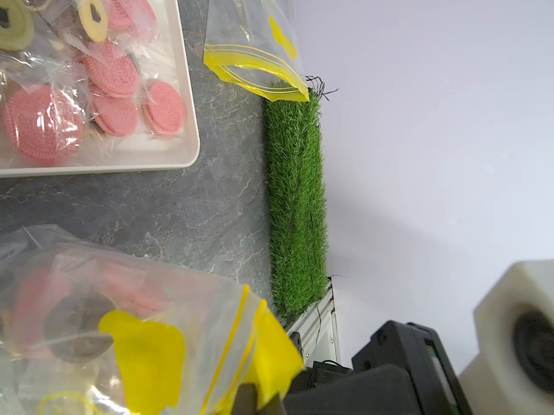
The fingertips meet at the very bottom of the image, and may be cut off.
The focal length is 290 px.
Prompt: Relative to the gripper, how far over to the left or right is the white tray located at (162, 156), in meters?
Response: left 0.086

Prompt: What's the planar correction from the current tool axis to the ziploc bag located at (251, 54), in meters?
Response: right 0.002; up 0.114

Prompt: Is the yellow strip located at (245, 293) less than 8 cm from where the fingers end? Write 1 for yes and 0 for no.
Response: 1

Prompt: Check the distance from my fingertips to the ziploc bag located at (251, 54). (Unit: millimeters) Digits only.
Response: 369

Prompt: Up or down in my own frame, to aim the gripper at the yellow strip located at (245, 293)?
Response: up

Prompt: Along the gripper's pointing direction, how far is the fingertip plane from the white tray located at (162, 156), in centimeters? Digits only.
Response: 22.4

